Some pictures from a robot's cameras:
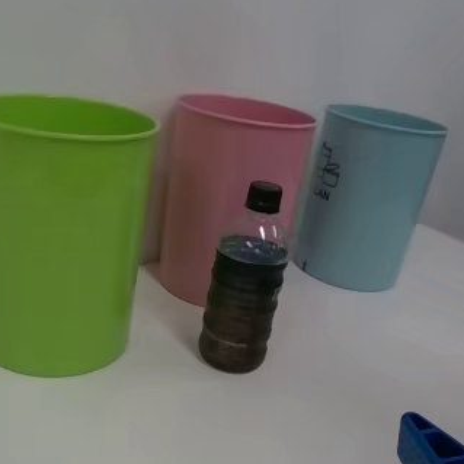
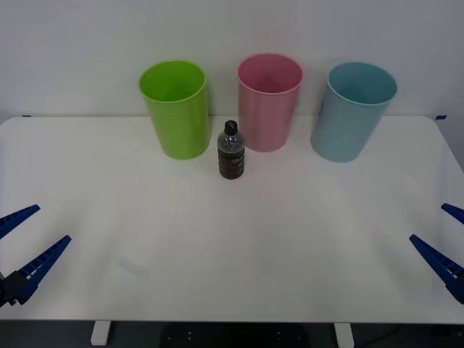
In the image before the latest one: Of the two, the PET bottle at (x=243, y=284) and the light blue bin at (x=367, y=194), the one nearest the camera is the PET bottle.
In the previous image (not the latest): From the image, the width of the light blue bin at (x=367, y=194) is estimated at 5.7 inches.
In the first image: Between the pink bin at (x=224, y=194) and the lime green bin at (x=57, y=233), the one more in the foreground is the lime green bin.
